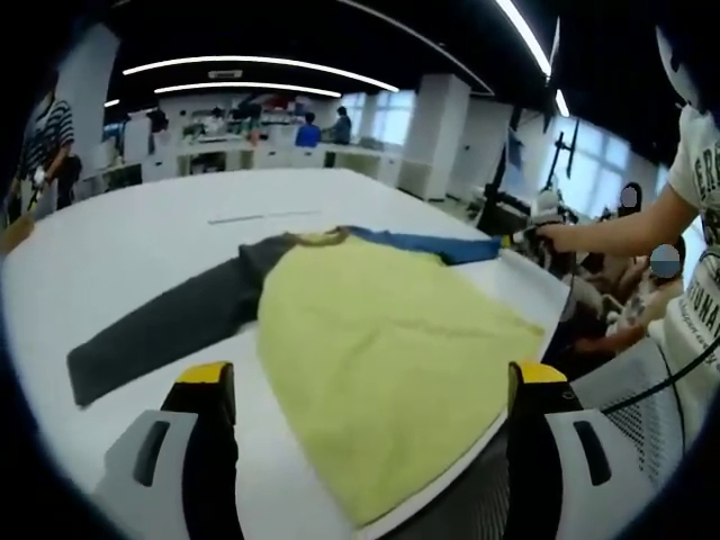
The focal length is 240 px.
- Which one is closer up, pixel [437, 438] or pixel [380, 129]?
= pixel [437, 438]
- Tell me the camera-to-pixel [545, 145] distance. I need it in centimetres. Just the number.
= 289
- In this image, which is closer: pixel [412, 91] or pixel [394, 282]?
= pixel [394, 282]
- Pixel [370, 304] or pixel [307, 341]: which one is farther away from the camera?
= pixel [370, 304]
